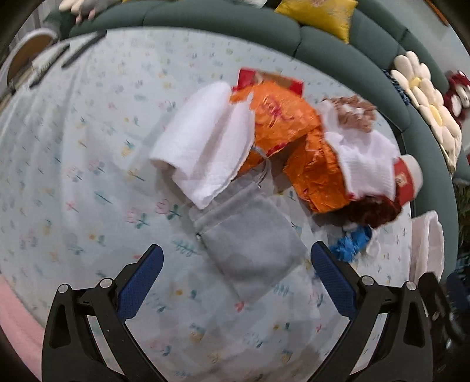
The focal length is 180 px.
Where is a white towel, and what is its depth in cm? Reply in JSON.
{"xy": [206, 144], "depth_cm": 13.3}
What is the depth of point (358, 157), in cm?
14.5
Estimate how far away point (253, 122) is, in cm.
12.9
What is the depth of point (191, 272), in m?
0.14
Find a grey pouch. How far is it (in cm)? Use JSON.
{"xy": [250, 238], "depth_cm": 14.8}
